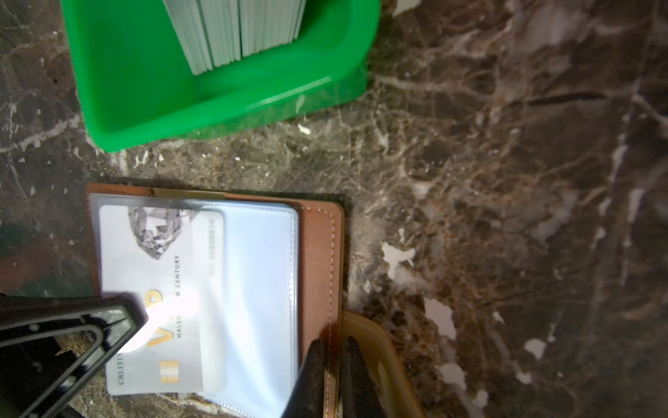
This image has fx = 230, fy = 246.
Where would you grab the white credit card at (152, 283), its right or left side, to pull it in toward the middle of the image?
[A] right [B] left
[A]
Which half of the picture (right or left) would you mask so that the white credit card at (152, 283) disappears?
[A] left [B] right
[A]
